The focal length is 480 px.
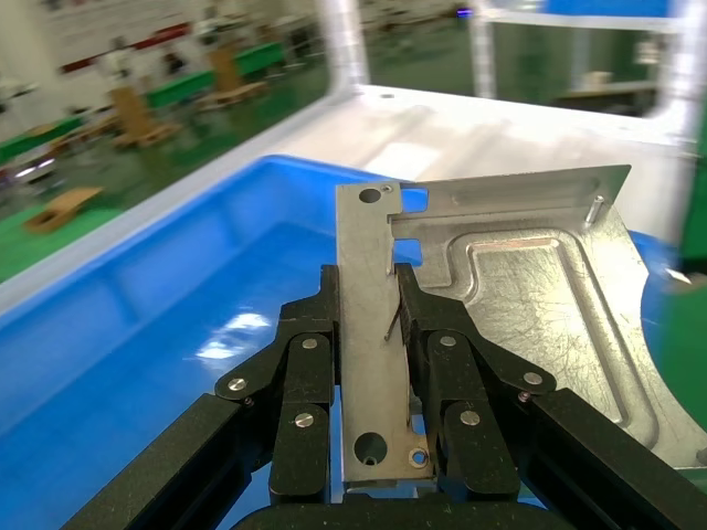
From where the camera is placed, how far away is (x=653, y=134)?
1.950 ft

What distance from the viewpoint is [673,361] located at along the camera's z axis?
0.64 m

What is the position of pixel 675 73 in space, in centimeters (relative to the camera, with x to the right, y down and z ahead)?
(37.8, -22.5, 57.9)

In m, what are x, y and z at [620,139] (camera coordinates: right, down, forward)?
(0.330, -0.155, 0.608)

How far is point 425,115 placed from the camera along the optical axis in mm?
773

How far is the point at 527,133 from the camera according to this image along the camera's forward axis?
2.198 ft

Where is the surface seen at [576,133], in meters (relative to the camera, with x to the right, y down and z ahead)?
(0.292, -0.174, 0.645)

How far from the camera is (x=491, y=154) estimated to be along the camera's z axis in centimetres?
63.4

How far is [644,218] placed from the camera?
476 millimetres

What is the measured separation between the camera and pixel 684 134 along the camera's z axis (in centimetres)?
56.7

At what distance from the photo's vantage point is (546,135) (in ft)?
2.14

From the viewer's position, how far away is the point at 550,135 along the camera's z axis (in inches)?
25.64
